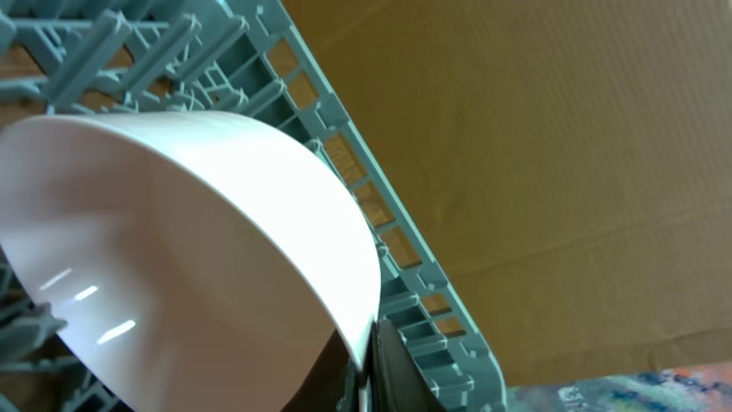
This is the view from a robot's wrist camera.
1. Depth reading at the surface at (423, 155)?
0.487m.
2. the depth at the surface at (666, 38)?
0.357m.
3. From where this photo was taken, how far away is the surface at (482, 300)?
0.534m.
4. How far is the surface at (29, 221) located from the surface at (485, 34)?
0.429m.
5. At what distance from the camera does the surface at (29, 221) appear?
0.105m.
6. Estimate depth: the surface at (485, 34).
0.410m.
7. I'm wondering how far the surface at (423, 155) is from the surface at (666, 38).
0.269m.
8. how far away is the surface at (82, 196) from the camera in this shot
0.112m.
